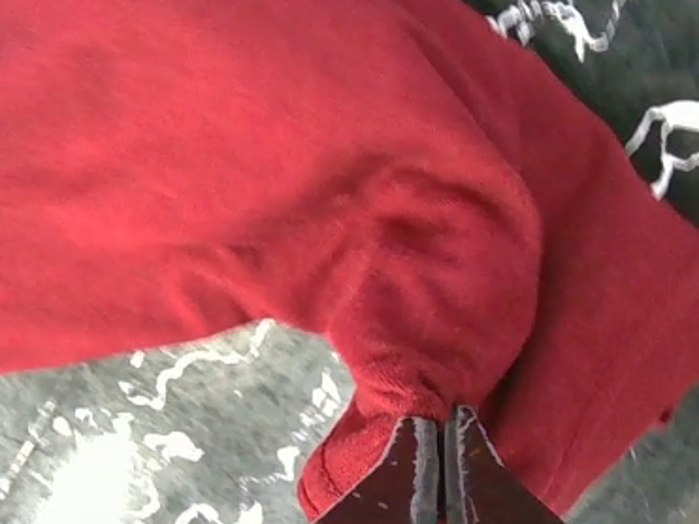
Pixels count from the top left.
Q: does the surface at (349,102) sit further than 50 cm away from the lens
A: No
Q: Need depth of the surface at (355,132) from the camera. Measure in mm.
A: 211 mm
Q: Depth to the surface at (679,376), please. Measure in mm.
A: 203 mm
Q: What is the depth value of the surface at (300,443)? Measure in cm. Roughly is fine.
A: 28 cm
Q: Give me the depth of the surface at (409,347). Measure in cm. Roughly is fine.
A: 17 cm
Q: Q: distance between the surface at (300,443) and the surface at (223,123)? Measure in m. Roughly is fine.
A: 0.12 m
